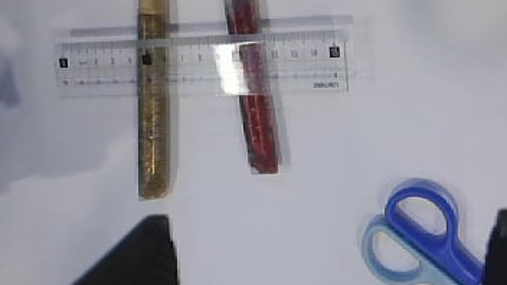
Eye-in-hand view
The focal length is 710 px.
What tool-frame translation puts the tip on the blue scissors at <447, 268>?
right 5.9 centimeters, down 14.1 centimeters, forward 16.3 centimeters

